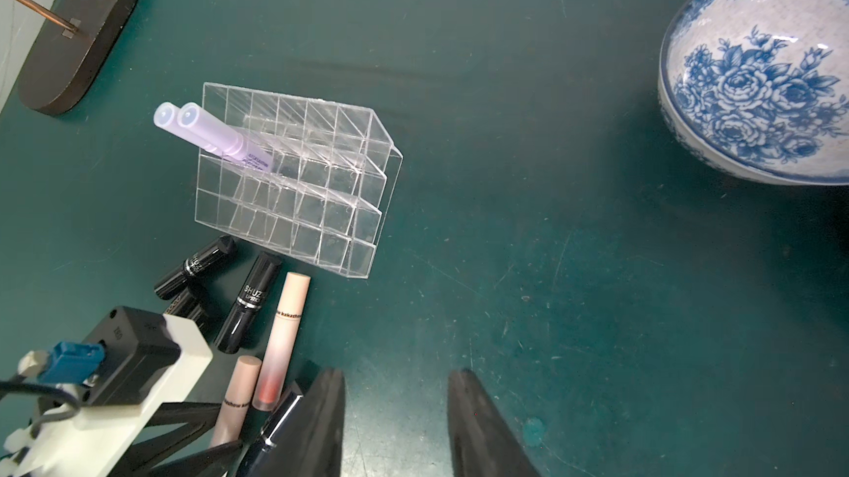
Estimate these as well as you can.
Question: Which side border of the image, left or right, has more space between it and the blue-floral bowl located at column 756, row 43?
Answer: Left.

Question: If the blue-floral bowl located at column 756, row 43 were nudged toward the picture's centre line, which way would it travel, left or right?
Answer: Left.

